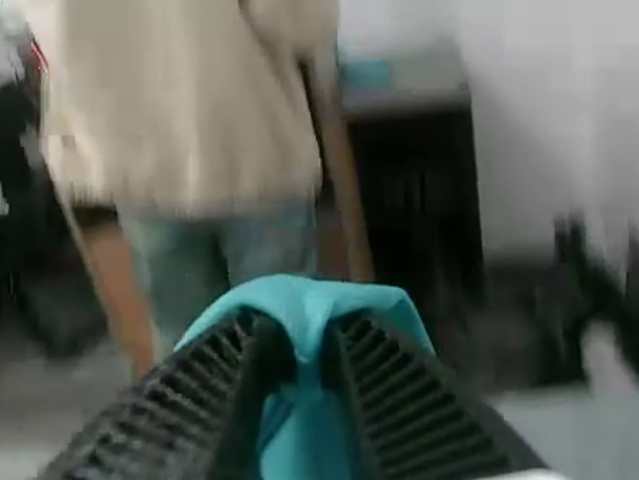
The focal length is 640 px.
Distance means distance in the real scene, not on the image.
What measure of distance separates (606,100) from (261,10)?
2.851ft

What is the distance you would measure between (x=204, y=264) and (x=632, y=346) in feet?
3.261

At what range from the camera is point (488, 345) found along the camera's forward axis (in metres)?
1.665

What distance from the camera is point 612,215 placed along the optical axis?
1.503 m

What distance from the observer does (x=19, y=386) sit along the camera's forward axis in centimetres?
198.0

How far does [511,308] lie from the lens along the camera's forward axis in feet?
5.766

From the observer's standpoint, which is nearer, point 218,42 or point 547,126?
point 218,42

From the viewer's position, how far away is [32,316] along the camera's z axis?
6.934 feet

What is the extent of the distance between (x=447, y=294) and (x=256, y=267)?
951 mm

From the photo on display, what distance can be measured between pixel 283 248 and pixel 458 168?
815 millimetres

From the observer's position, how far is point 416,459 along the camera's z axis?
0.088 meters

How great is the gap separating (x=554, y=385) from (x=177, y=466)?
1.554 m

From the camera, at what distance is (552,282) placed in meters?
1.742

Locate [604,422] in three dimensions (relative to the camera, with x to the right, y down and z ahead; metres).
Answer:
(0.234, 0.150, 0.541)

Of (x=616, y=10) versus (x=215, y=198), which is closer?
(x=215, y=198)

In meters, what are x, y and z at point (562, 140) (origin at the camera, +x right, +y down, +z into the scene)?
(0.637, -0.261, 1.668)

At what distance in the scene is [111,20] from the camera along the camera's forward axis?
0.858m

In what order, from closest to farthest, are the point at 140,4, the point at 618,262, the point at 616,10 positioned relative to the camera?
1. the point at 140,4
2. the point at 616,10
3. the point at 618,262

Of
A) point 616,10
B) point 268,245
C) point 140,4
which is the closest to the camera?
point 140,4

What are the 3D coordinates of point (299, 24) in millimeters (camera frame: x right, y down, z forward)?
(-28, -303, 894)

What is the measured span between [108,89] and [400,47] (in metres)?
1.025

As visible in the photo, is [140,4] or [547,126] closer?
[140,4]

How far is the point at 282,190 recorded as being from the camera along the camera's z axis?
977mm
